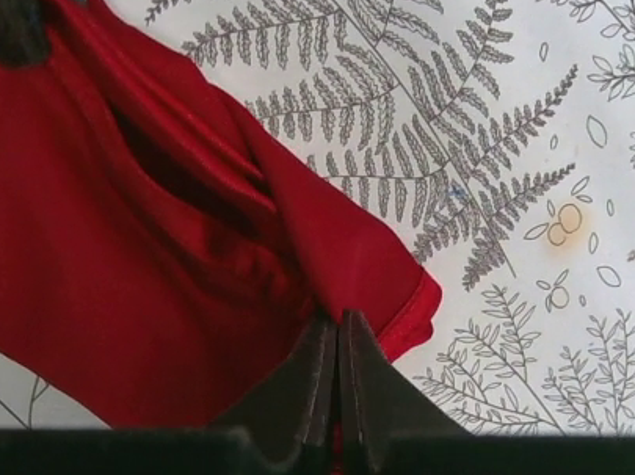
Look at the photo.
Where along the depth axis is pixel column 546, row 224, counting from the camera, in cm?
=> 18.0 centimeters
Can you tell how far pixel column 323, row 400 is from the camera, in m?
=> 0.091 meters
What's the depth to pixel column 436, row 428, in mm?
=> 80 millimeters
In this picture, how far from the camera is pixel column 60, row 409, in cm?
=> 15.1 centimeters
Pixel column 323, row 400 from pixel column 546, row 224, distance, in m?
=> 0.115 meters
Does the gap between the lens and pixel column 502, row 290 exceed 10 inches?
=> No
